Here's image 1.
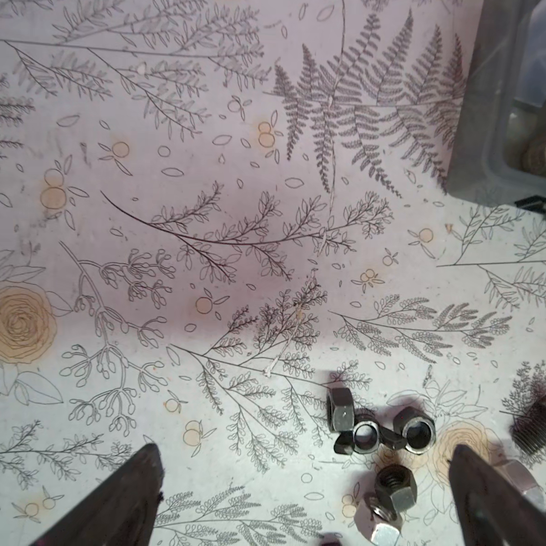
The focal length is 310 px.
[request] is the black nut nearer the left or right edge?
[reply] Right.
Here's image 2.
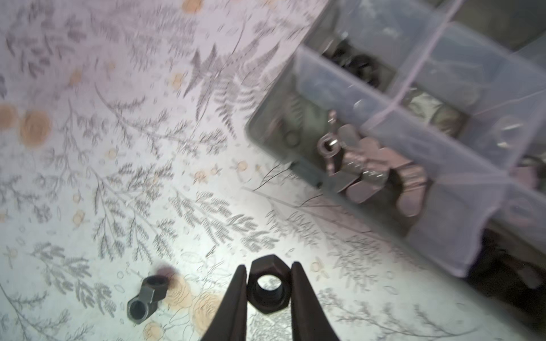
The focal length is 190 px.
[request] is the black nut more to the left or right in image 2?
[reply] Left.
